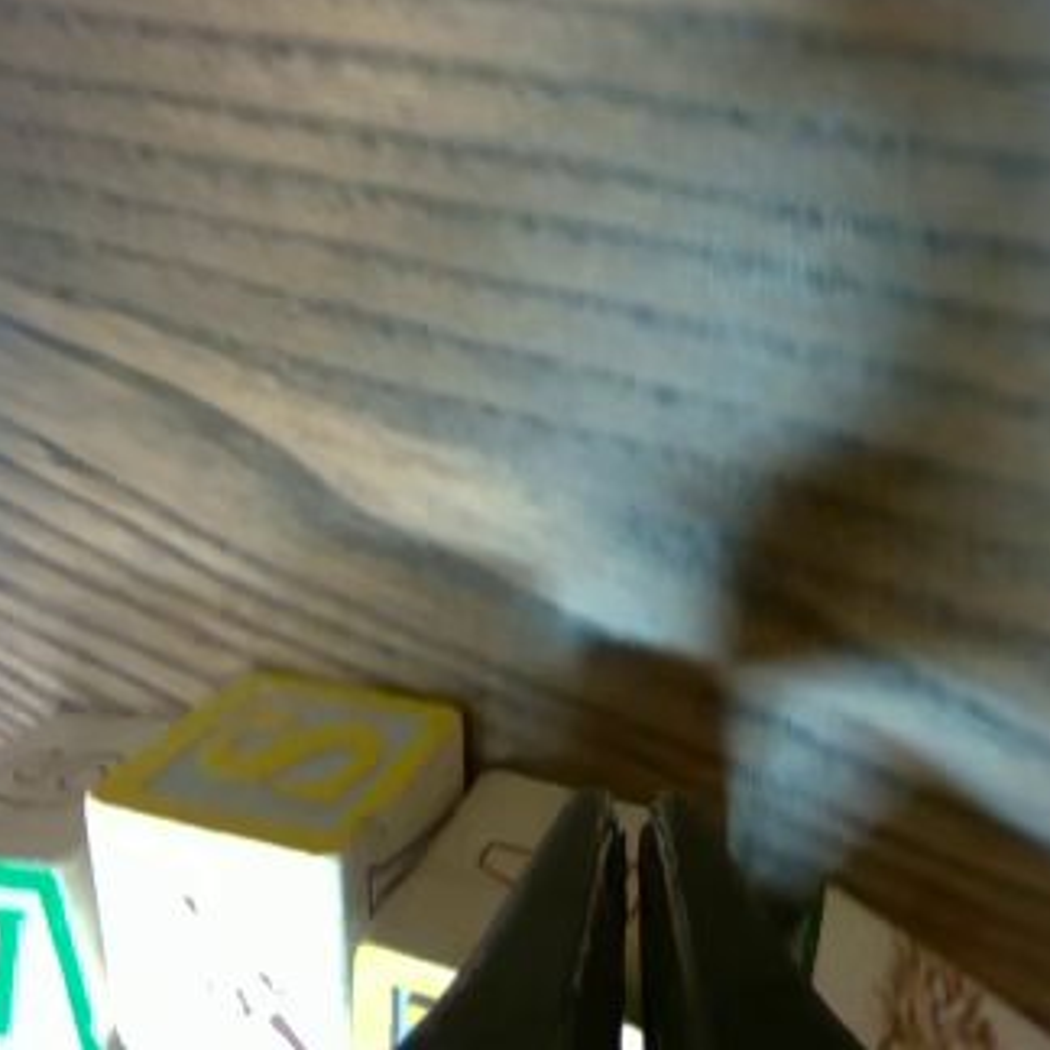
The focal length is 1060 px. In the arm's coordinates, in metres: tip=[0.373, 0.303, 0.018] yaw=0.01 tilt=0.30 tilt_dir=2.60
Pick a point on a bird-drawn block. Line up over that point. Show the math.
Bird-drawn block: pixel (264, 821)
Where the gripper would land: (677, 724)
Error right in the image ≈ -0.036 m
Error up in the image ≈ -0.003 m
Image right, in the arm's axes = (cos(yaw), sin(yaw)) = (cos(0.01), sin(0.01)) = (1.000, 0.010)
Image up, in the arm's axes = (-sin(yaw), cos(yaw)) = (-0.010, 1.000)
Move = error right × image right + error up × image up = -0.036 × (1.000, 0.010) + (-0.003) × (-0.010, 1.000) = (-0.036, -0.003) m
Target = tip + move = (0.373, 0.303) + (-0.036, -0.003) = (0.337, 0.300) m
Length of the move = √((-0.036)² + (-0.003)²) = 0.036 m
Lined up to begin with (within 0.02 m)? 0.036 ≥ 0.02, so no
